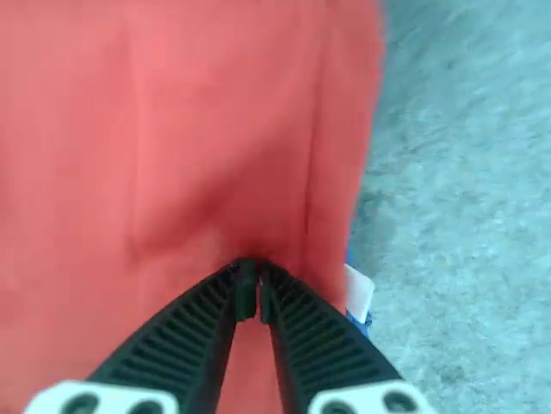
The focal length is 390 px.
The depth of pixel [104, 377] is 0.079 meters.
Pixel [94, 177] has a depth from the camera of 0.156 meters.
Looking through the camera, pixel [401, 19] is about 0.171 meters away.
The difference in camera distance, pixel [420, 289] minus pixel [61, 84], is 0.055 meters.
The estimated depth of pixel [386, 147] from the camera is 0.184 meters.
Pixel [222, 310] is at a depth of 0.107 meters.
The distance from pixel [401, 19] to pixel [94, 177] is 0.146 meters.
